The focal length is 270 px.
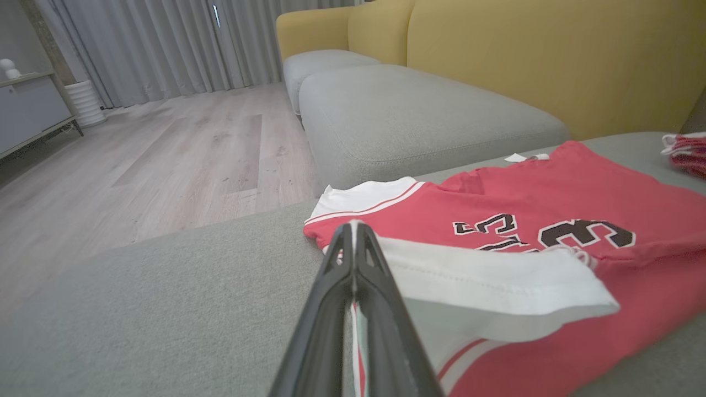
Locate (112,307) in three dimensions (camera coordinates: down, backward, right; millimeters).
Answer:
(90, -240, -221)

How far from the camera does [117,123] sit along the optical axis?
7.611 ft

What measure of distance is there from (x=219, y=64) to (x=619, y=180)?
3653 millimetres

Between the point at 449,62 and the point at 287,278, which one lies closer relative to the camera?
the point at 287,278

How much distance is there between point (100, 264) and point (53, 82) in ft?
8.84

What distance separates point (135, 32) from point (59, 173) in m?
2.06

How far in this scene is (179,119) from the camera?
2204 millimetres

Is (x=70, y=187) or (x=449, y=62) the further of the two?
(x=70, y=187)

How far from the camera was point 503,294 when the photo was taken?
0.11 m

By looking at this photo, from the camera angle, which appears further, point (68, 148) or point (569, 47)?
point (68, 148)

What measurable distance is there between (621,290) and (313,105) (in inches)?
38.57

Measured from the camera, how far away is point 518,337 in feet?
0.37

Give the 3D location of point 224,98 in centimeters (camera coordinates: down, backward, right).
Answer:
(-115.6, -275.9, -131.9)

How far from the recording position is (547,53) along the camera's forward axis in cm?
68.1

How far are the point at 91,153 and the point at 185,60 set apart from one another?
5.668 feet

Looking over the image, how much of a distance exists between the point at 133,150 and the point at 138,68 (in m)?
1.84

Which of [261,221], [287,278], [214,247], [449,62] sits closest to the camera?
[287,278]

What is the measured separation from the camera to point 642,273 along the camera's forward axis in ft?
0.67

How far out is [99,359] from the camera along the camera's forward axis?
19.6 cm

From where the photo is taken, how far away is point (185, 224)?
0.97 metres

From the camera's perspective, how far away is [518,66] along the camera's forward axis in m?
0.78

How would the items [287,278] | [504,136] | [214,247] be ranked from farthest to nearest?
[504,136], [214,247], [287,278]

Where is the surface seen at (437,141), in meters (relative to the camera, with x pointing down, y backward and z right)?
(-0.141, -0.558, 0.176)
